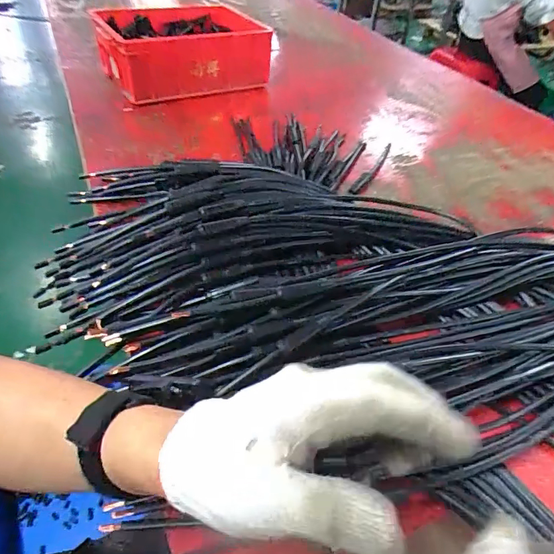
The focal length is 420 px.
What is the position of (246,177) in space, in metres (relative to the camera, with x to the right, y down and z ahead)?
(-0.053, -0.171, 0.730)

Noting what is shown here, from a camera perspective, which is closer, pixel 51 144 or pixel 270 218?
pixel 270 218

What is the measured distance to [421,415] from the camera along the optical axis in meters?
0.202

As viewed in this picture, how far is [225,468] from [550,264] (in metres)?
0.626

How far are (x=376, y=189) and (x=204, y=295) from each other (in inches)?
17.99

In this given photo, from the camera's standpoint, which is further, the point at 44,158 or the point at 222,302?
the point at 44,158

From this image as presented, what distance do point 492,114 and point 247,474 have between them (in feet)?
4.525

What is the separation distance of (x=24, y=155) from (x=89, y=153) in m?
1.716

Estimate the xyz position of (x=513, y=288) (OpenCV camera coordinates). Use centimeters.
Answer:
(34.6, 1.7, 62.0)

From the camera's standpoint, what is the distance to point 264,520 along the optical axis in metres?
0.198

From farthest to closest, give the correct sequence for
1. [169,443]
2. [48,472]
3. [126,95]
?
[126,95], [48,472], [169,443]

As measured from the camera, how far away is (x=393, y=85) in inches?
50.78

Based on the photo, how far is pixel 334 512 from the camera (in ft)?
0.625

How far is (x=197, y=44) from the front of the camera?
97.2 centimetres

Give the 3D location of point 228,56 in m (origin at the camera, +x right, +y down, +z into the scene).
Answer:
(-0.121, -0.547, 1.046)

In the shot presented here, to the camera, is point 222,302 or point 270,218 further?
point 270,218

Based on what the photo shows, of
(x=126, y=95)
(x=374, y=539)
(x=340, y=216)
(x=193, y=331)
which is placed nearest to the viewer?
(x=374, y=539)

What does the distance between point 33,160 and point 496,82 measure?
103.62 inches

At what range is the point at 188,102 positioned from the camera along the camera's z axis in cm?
107.6

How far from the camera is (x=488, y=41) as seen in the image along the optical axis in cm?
232.0

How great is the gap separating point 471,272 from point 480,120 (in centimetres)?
82.9

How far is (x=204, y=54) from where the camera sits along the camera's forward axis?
100.6 cm

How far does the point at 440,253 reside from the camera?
2.001ft
